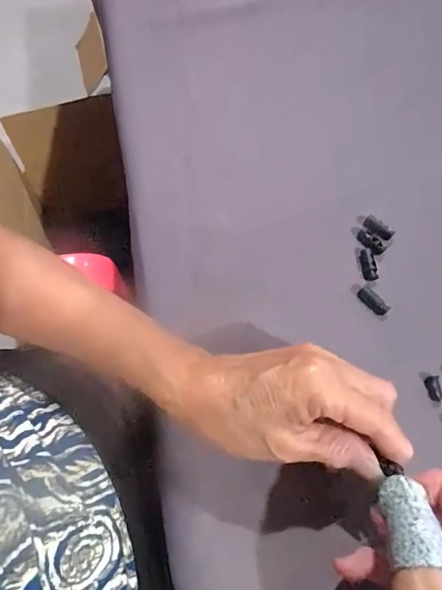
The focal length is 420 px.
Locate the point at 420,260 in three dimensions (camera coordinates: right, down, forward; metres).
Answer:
(0.309, -0.054, 0.666)

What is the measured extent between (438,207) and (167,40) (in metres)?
0.440

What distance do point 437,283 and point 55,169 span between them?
71.7cm

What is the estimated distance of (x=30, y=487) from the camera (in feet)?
0.819

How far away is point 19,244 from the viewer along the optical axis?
0.917ft

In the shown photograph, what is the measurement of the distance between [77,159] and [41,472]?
67.1 cm

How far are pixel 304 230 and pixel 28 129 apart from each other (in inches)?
20.57

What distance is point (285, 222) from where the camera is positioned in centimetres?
61.5

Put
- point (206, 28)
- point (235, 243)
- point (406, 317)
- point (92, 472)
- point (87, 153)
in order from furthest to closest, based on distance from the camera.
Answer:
point (87, 153), point (406, 317), point (235, 243), point (206, 28), point (92, 472)

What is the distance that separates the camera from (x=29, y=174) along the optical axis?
816 mm

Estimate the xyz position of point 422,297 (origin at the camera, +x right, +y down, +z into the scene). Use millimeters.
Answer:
(323, 4, 687)

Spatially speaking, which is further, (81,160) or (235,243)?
(81,160)

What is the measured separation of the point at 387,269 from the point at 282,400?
530mm

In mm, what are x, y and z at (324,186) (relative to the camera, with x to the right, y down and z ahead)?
(145, -152, 594)

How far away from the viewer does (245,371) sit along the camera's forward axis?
0.231 m

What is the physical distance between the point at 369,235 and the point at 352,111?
281 mm

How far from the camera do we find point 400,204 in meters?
0.622

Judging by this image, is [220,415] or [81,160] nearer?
[220,415]

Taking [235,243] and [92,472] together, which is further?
[235,243]

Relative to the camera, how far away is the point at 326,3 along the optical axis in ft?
1.451

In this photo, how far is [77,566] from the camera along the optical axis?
0.239 m

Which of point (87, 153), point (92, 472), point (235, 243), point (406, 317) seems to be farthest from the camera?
point (87, 153)

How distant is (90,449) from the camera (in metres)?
0.285
